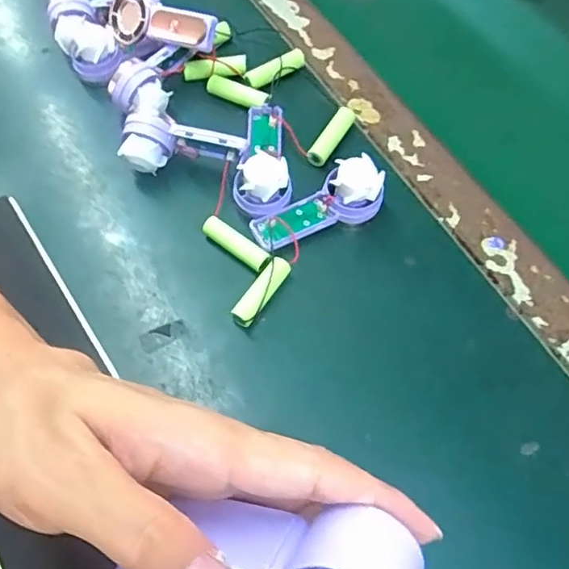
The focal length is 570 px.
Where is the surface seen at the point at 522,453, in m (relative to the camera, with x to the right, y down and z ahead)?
(0.131, 0.095, 0.332)

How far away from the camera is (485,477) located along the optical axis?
1.080 feet

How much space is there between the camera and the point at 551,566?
0.996 feet

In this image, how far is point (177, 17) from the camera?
1.417 feet

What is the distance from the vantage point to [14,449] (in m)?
0.166

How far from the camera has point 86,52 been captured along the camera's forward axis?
0.452 meters

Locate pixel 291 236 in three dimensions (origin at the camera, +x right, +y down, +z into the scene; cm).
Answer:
(0.3, -3.1, 38.2)

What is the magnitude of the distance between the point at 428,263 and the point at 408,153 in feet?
0.317

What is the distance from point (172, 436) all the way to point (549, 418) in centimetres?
24.9

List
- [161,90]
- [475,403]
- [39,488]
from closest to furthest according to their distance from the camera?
[39,488] < [475,403] < [161,90]

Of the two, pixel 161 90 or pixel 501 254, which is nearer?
pixel 501 254

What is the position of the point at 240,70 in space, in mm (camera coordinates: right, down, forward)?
(-38, -173, 467)

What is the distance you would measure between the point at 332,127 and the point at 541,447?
0.870ft

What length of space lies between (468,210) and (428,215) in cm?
2.6

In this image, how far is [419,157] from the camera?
0.438 m

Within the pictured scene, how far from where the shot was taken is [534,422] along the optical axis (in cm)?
34.0

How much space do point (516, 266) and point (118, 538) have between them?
12.38 inches

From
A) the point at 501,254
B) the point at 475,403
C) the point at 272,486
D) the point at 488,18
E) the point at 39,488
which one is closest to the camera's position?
the point at 39,488

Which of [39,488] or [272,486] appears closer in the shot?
[39,488]

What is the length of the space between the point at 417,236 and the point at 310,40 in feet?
0.709

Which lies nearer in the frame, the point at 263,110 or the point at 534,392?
the point at 534,392

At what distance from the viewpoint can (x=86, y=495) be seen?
159 millimetres

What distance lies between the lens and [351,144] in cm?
45.2
